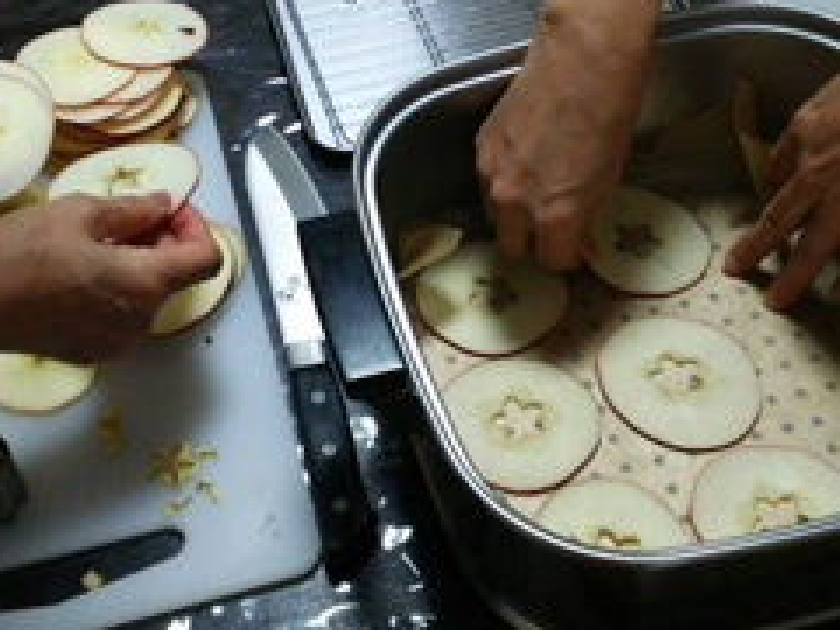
### Work out how far the stainless steel tray at column 407, row 12 is from the camera's viewpoint.
[A] 42 inches [B] 72 inches
A

### which one closer to camera, the spot at column 712, row 414 or the spot at column 148, row 89?
[A] the spot at column 148, row 89 [B] the spot at column 712, row 414
B

### If I'm looking through this camera, how far away is the kitchen knife at column 309, row 348?
[A] 18 inches [B] 66 inches [C] 35 inches
C

### How far back from the lens is the apple slice at column 680, row 383?
[A] 18 inches [B] 34 inches
B

### Please estimate how far the kitchen knife at column 309, row 348 lies from the apple slice at column 680, row 383.
[A] 8 inches [B] 5 inches
A

### does the spot at column 82, row 285 sit further than 10 inches away from the lens
[A] No [B] Yes
B

